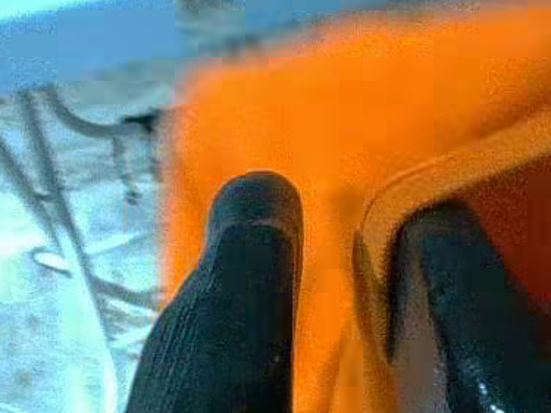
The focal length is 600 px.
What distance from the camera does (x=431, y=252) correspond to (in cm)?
7.1

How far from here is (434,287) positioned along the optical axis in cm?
6.7

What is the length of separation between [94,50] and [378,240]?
0.292m

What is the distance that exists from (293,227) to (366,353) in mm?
25

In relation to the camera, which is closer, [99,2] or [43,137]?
[99,2]

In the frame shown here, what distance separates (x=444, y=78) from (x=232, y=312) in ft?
0.188

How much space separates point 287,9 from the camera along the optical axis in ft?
1.174

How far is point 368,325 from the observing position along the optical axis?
87 millimetres

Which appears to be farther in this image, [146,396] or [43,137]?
[43,137]

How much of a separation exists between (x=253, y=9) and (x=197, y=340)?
31.6cm

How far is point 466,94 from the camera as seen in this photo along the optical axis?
0.311 ft

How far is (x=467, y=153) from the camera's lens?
0.085 metres

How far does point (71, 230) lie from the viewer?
32.64 inches

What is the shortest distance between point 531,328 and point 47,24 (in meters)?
0.316

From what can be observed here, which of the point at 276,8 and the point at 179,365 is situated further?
the point at 276,8

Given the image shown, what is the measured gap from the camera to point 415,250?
73 mm

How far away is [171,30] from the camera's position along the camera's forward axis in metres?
0.340

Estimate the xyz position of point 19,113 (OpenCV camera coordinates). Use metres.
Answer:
(-0.335, -0.122, 0.787)

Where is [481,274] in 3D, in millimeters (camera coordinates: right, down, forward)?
(23, 8, 67)

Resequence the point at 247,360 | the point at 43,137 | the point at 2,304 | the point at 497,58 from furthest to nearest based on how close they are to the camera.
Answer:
the point at 2,304, the point at 43,137, the point at 497,58, the point at 247,360

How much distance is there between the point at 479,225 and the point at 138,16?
295 millimetres

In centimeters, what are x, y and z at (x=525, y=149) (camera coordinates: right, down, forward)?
(3.6, -0.8, 8.4)

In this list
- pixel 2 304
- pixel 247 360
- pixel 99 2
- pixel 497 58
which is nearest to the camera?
pixel 247 360
